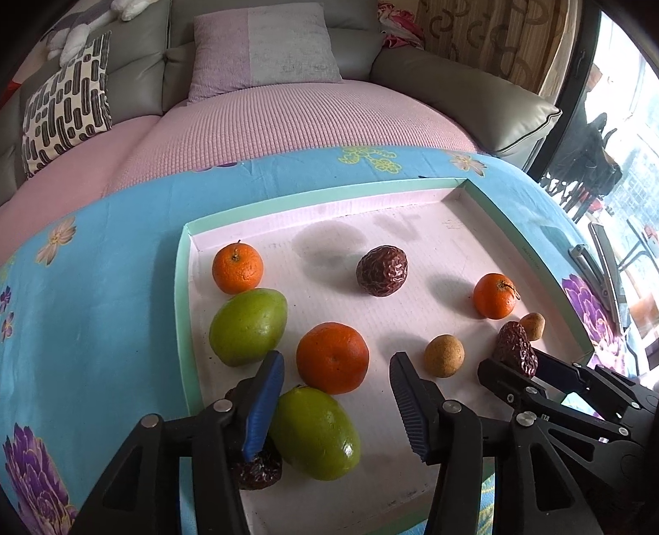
[request] What depth would a depth sensor at the camera report for the green fruit at [314, 434]?
[reply] approx. 8.9 cm
[request] What's the distance between the green fruit at [314, 434] and point [406, 301]?
[reply] approx. 11.3 cm
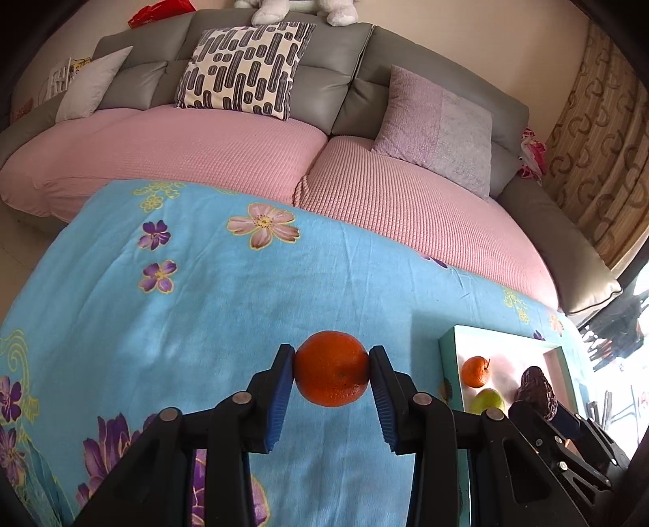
[request] What depth would a depth sensor at the camera report for the pink-covered sofa at [227, 158]?
[reply] approx. 37.3 cm
[request] What's the distance between the pink-covered sofa at [227, 158] and the orange at [331, 368]?
[reply] approx. 41.8 cm
